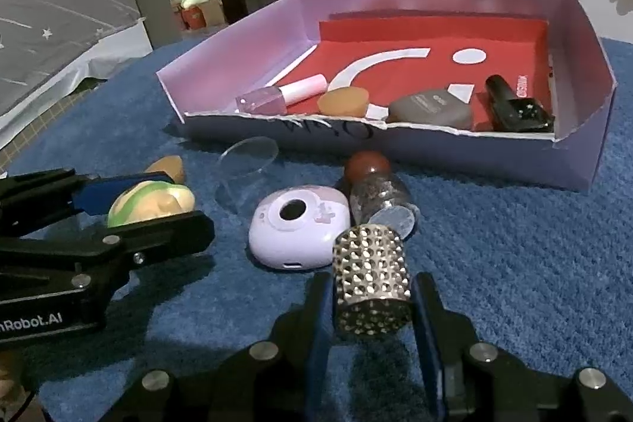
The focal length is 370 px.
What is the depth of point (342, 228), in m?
0.168
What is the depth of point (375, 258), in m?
0.114
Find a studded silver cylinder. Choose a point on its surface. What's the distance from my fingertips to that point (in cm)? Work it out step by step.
Where the fingertips would meet: at (374, 291), depth ≈ 12.9 cm
Studded silver cylinder: at (371, 281), depth ≈ 10.9 cm
Forward = object depth - fingertip depth = 10.9 - 12.9 = -2.0 cm
Right of the fingertips ≈ -0.1 cm
Down from the fingertips ≈ -0.9 cm
Straight-line distance = √(forward² + right² + down²) = √((-2.0)² + (-0.1)² + (-0.9)²) = 2.2 cm
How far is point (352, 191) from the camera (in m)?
0.184
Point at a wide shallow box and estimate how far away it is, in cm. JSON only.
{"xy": [273, 45], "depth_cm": 37.8}
